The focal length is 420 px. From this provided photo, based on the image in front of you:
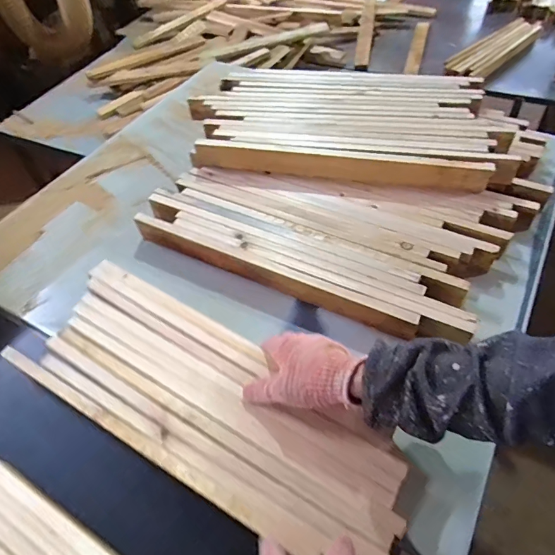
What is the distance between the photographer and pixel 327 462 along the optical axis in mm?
470

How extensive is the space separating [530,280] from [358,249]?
0.27 m

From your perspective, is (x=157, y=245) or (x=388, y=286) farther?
(x=157, y=245)

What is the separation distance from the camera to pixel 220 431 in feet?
1.63

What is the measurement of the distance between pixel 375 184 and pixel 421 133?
118 mm

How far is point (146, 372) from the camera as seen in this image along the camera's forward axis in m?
0.55

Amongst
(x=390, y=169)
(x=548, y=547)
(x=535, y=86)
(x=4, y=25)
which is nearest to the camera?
(x=390, y=169)

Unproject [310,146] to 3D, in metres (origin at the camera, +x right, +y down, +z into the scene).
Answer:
(0.058, -0.234, 0.751)

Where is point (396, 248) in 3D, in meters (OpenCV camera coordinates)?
(0.183, -0.045, 0.645)

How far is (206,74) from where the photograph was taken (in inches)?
41.15

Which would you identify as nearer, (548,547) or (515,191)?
(515,191)

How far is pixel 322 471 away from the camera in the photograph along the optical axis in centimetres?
46.4

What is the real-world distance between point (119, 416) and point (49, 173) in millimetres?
1496

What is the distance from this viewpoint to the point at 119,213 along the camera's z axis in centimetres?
80.3

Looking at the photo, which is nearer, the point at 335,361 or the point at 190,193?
the point at 335,361

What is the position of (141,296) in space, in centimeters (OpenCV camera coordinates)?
(-19.9, 2.7, 61.6)

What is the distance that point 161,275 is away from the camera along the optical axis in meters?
0.71

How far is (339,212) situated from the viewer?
70.0cm

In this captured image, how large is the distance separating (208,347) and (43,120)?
53.90 inches

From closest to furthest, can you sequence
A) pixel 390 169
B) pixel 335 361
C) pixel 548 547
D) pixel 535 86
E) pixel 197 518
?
pixel 335 361
pixel 197 518
pixel 390 169
pixel 548 547
pixel 535 86

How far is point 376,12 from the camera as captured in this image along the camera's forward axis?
1.80 meters

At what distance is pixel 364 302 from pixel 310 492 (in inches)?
9.95

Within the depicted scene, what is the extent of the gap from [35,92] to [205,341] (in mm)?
2342
